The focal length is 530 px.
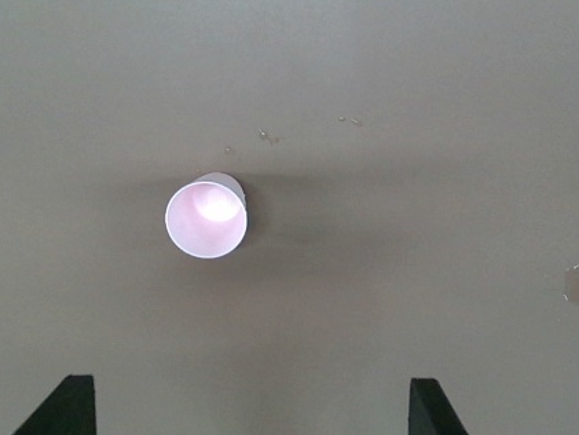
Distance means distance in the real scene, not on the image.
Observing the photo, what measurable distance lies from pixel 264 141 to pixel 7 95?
275 mm

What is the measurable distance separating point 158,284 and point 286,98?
0.842 ft

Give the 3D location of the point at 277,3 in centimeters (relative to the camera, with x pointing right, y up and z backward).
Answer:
(-1.2, 21.4, -52.1)

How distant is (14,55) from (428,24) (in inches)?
16.74

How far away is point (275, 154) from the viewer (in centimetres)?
56.9

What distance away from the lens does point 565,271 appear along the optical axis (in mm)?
606

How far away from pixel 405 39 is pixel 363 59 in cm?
4.6

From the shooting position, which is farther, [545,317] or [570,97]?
[545,317]

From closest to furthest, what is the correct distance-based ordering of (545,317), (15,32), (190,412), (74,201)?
(15,32) → (74,201) → (545,317) → (190,412)

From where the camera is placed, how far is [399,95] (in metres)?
0.548

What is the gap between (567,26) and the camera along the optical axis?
52.6 centimetres

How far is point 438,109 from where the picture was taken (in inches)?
21.74

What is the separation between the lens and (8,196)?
584 millimetres

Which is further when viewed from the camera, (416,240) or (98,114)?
(416,240)

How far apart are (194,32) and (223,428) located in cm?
47.1

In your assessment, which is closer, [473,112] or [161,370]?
[473,112]

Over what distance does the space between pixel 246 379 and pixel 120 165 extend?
29.3cm

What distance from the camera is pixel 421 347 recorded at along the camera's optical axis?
637mm

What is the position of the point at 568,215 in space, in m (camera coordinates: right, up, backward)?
(0.308, 0.003, -0.587)

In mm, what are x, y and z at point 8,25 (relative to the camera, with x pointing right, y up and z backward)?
(-286, 195, -529)

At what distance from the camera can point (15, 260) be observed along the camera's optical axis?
0.607 metres

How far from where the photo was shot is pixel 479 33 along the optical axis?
52.9cm

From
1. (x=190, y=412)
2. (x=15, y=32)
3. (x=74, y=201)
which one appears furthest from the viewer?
(x=190, y=412)
